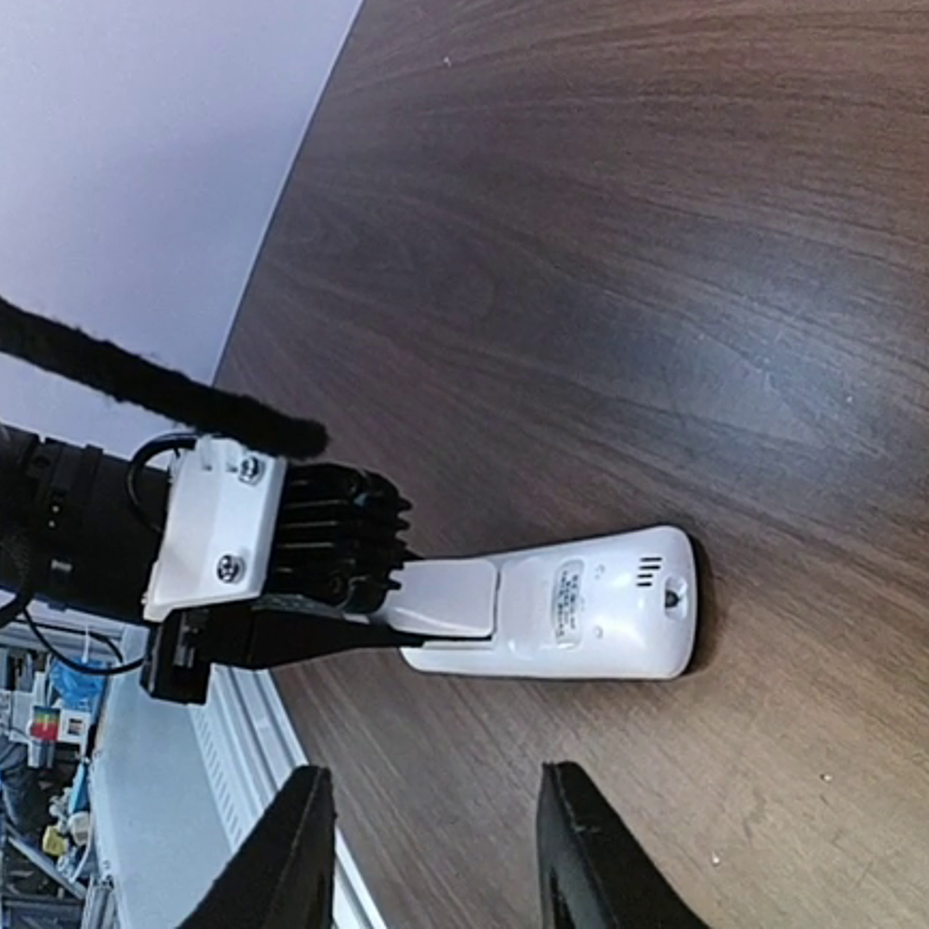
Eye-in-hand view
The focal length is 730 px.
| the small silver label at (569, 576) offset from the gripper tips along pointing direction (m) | 0.12 |
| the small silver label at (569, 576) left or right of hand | right |
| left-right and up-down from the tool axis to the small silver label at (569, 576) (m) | right by 0.04 and down by 0.05 |
